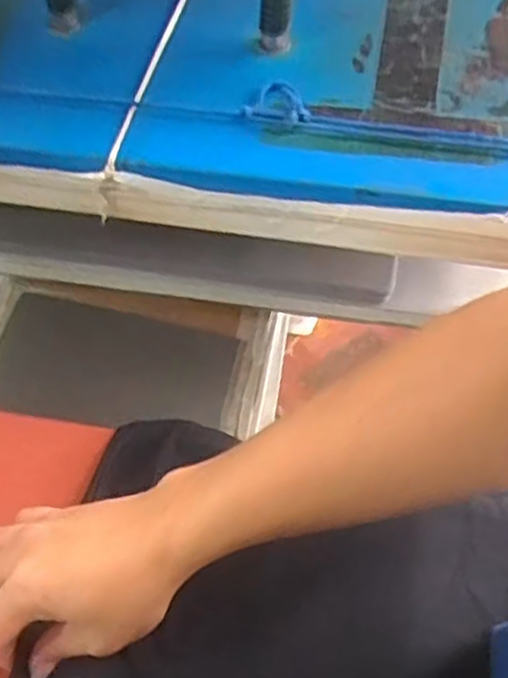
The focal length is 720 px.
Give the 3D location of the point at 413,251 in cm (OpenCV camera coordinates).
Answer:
(10.1, -5.2, 49.0)

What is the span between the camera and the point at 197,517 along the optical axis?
348 millimetres

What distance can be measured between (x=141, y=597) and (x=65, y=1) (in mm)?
414

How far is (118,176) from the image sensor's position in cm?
47.0

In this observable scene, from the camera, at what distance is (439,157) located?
0.47 meters

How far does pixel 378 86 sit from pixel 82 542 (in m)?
0.35

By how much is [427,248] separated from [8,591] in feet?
1.08

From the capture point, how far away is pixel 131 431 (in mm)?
478

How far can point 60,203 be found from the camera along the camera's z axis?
1.656ft

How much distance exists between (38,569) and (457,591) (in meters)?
0.26

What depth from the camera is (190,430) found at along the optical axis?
1.617 feet

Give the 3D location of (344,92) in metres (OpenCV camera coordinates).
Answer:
(0.057, -0.157, 0.505)

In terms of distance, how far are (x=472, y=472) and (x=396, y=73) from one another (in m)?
0.30

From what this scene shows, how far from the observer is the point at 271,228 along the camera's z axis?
49.2 cm

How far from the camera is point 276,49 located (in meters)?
0.53

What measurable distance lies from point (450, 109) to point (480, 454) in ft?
0.85

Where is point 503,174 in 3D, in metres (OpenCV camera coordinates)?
(0.147, -0.094, 0.464)

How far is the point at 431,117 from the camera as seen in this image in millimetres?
492
